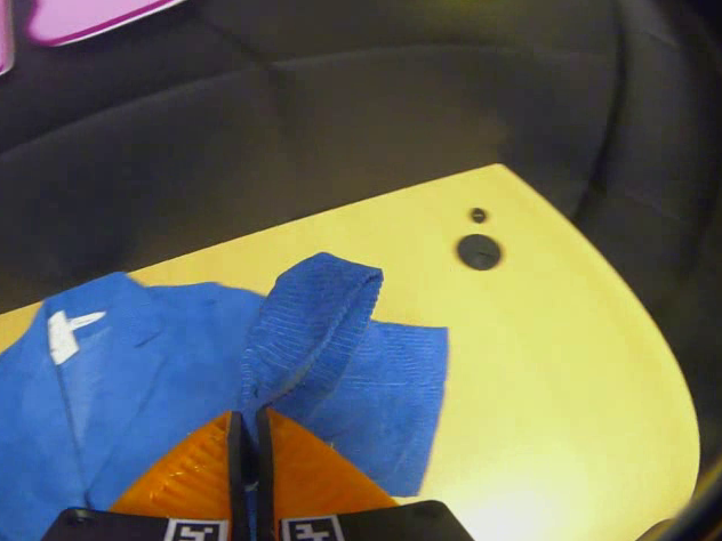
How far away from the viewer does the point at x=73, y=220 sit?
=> about 30.4 centimeters
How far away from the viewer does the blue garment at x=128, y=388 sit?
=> about 26.8 centimeters
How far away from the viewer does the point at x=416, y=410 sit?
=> about 25.3 centimeters
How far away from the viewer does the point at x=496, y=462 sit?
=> about 22.5 centimeters
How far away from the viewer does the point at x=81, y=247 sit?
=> about 34.0 centimeters
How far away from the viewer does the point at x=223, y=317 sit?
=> about 32.6 centimeters
